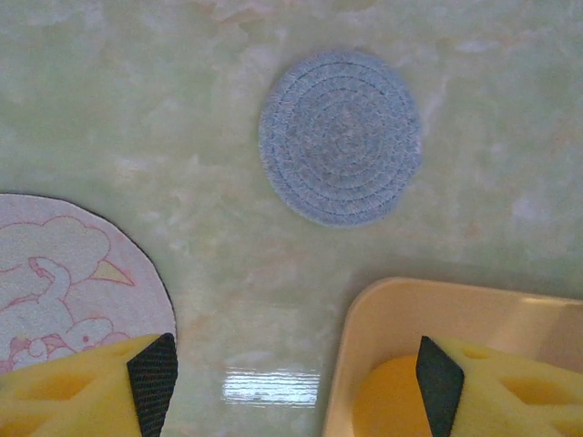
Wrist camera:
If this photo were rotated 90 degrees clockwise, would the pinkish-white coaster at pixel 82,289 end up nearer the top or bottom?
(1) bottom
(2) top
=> (2)
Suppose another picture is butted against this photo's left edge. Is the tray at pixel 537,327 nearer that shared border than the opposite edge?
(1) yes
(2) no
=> (2)
